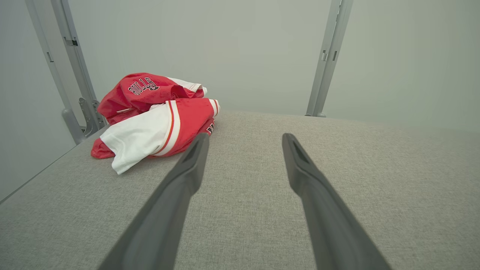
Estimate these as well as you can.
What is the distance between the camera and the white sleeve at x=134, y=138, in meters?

0.276

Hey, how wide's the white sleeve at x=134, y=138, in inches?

4.0

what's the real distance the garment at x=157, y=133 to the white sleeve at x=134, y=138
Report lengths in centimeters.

3.7

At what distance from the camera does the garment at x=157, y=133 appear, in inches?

10.9

